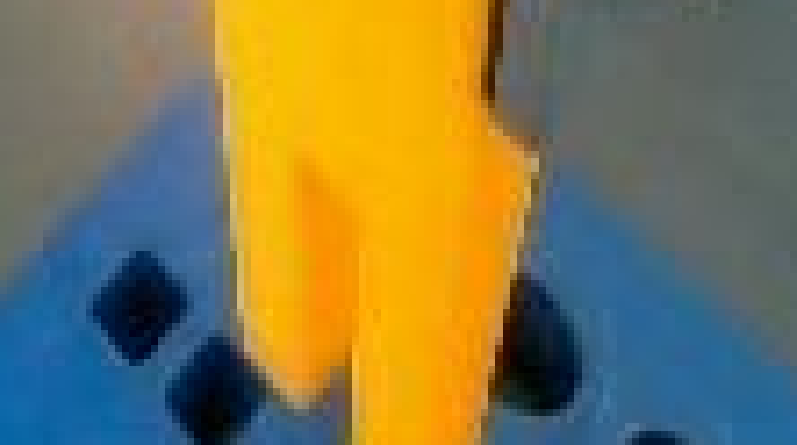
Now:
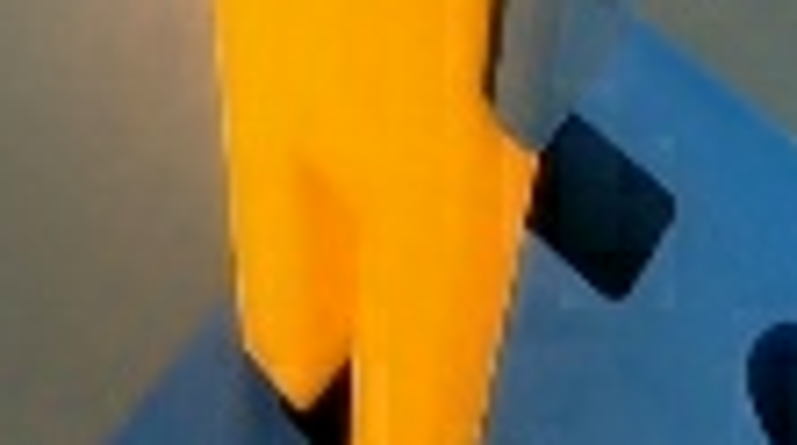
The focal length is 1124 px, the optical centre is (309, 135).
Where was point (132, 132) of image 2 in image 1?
[26, 109]
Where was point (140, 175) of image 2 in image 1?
[29, 143]
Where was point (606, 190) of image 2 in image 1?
hidden
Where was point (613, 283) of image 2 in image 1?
hidden
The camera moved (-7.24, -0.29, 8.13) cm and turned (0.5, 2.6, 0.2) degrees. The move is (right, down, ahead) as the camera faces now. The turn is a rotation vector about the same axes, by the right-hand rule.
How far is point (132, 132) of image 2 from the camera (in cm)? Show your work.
Match in image 1: (26, 109)
Lens distortion: small
With the camera's turn undone = (26, 109) rotated by (-0.5, -2.6, -0.2) degrees = (-29, 120)
Shift in x = -29 - 132 = -161 px
Pixels from centre = -29 - 309 = -338 px
Depth = (focal length · move right - pixels from centre · move ahead) / shift = (1124 · (-7.24) - (-338) · 8.13) / (-161) = (-8137.76 - (-2747.94)) / (-161) = -5389.82 / (-161) = 33.5 cm
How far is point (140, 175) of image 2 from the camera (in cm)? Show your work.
Match in image 1: (29, 143)
Lens distortion: small, but non-square pixels can throw off triangulation
Depth ≈ 32.9 cm
